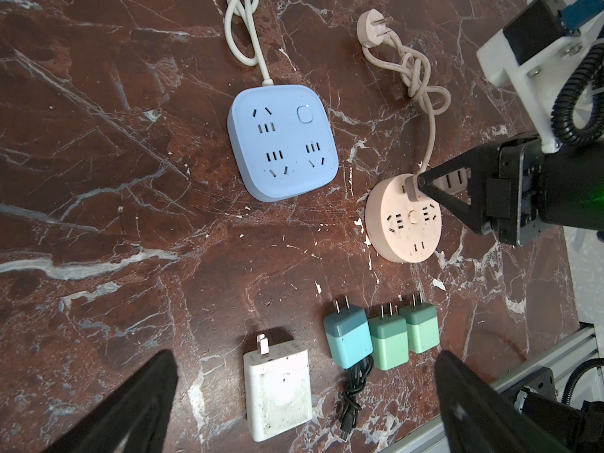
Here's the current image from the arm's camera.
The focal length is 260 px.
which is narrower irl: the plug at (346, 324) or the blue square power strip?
the plug
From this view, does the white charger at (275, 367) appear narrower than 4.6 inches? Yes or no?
yes
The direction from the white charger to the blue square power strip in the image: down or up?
up
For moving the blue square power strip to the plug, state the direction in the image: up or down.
down
